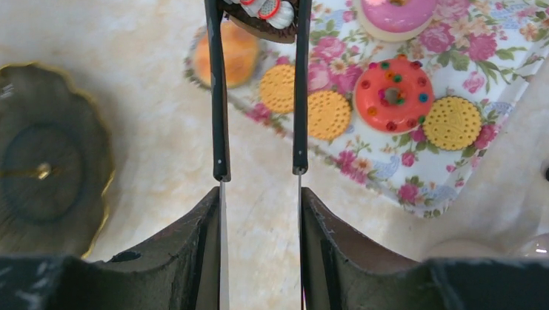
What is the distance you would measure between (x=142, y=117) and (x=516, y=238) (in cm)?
38.8

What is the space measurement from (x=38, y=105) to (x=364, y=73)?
368 mm

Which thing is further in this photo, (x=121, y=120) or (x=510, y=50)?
(x=121, y=120)

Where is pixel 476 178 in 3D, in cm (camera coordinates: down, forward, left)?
(2.1, 29.0, -18.3)

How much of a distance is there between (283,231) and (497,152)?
0.21 metres

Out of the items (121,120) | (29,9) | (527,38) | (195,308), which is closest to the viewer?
(195,308)

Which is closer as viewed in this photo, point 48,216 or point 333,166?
point 333,166

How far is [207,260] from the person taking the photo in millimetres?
95

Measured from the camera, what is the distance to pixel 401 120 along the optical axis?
0.896ft

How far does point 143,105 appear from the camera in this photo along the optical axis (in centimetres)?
36.0

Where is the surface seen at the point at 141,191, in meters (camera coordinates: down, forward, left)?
(0.040, 0.356, 0.148)

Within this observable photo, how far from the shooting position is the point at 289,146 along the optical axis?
0.33 meters

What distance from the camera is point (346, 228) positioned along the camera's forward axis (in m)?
0.10

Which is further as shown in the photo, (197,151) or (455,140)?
(197,151)

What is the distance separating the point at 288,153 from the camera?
32.5 cm

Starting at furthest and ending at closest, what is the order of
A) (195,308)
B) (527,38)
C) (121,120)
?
(121,120) > (527,38) > (195,308)

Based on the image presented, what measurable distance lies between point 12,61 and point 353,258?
1.648ft

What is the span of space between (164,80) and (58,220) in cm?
20.5

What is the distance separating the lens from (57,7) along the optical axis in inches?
15.34

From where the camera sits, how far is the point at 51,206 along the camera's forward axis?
0.37m

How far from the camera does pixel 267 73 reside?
1.041 ft

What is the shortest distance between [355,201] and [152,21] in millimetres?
300

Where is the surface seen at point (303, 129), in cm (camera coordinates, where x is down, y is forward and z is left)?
(-1.1, 14.0, -1.3)
